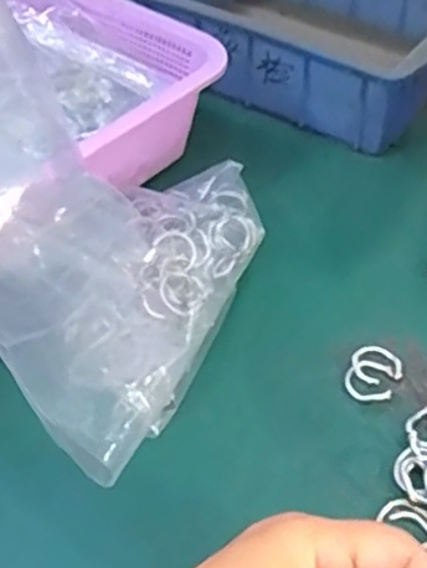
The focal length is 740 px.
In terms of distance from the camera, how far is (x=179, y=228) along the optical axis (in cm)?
42.5

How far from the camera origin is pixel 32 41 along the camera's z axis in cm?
46.1

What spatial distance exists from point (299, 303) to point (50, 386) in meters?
0.195

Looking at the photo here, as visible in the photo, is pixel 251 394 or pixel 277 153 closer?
pixel 251 394

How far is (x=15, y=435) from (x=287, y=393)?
0.460 ft

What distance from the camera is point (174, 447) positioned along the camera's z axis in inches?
14.39

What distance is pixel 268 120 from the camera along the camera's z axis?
557 mm

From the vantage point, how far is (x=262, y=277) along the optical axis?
44.0 cm

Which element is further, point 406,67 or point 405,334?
point 406,67

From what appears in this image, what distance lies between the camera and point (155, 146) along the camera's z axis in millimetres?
473

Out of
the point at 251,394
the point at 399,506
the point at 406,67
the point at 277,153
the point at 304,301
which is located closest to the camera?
the point at 399,506

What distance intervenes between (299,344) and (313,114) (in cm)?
20.1

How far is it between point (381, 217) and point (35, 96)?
0.237 m

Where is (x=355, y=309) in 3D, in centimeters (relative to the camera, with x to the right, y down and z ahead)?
(8.2, 1.5, 42.5)

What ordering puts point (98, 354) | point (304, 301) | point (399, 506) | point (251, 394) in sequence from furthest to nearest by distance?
1. point (304, 301)
2. point (251, 394)
3. point (399, 506)
4. point (98, 354)

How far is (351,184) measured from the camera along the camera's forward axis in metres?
0.506

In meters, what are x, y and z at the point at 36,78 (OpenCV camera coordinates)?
(-0.113, -0.131, 0.472)

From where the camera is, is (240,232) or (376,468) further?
(240,232)

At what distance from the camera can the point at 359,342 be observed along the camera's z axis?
1.338 feet

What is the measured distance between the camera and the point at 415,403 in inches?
14.86

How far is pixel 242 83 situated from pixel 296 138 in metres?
0.058

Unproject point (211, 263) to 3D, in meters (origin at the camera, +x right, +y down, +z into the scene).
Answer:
(-0.001, -0.012, 0.416)

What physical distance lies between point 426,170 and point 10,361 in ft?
1.176
